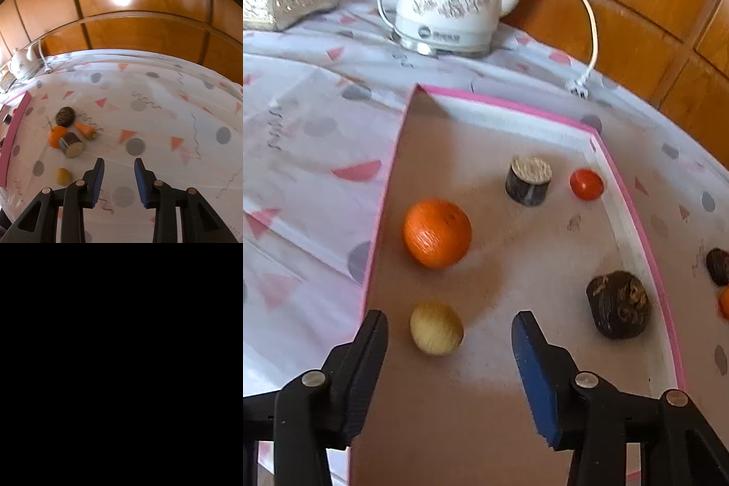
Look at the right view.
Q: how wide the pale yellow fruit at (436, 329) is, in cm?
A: Approximately 2.6 centimeters.
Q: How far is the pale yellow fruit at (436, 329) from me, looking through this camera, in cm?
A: Estimated at 14.2 centimeters.
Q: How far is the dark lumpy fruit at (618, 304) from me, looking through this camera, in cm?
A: That's 17.3 centimeters.
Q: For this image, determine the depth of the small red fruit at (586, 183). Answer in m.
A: Close to 0.245 meters.
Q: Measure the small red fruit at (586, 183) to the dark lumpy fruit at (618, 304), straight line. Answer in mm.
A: Approximately 112 millimeters.
